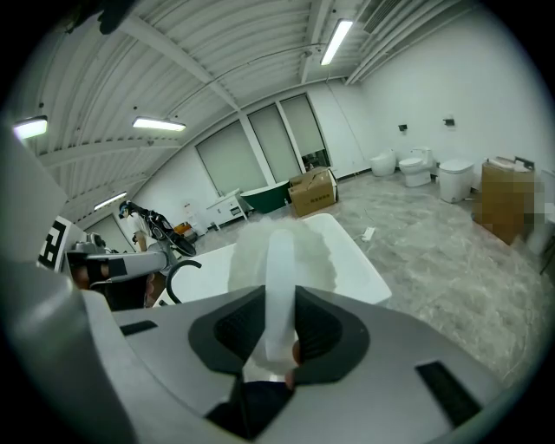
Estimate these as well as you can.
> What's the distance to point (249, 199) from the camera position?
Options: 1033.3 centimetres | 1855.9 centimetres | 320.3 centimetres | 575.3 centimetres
320.3 centimetres
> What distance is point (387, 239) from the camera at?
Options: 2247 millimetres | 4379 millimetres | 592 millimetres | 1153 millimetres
1153 millimetres
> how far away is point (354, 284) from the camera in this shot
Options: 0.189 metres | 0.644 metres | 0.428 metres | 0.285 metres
0.428 metres
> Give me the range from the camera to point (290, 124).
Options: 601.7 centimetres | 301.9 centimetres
301.9 centimetres
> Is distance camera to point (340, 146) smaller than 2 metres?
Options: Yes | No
No
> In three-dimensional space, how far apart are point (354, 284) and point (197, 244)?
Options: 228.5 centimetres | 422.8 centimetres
422.8 centimetres
